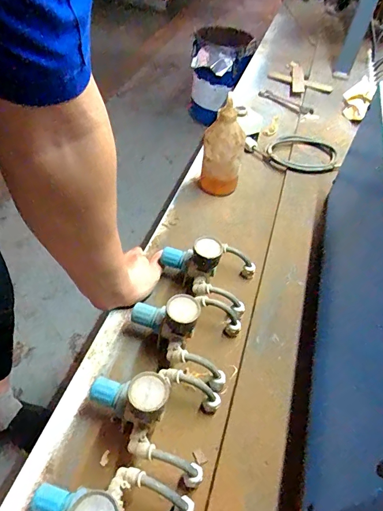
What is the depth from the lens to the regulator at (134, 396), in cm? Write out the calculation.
Edge pixels: (88, 396), (169, 396)
Actual size parallel to the image plane: about 8.7 cm
Apparent size = 169 - 88 = 81 px
Focal length: about 370 px
Distance from the camera = focal length * actual size / apparent size = 370 * 8.7 / 81 = 39.7 cm
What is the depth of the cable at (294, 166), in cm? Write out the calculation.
Edge pixels: (254, 150), (338, 166)
Actual size parallel to the image plane: about 18.7 cm
Apparent size = sqrt((338 - 254)^2 + (166 - 150)^2) = 86 px
Distance from the camera = focal length * actual size / apparent size = 370 * 18.7 / 86 = 80.5 cm
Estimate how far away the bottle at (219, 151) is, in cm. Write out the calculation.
Edge pixels: (229, 94), (218, 196)
Actual size parallel to the image plane: about 18.7 cm
Apparent size = sqrt((229 - 218)^2 + (196 - 94)^2) = 103 px
Distance from the camera = focal length * actual size / apparent size = 370 * 18.7 / 103 = 67.2 cm
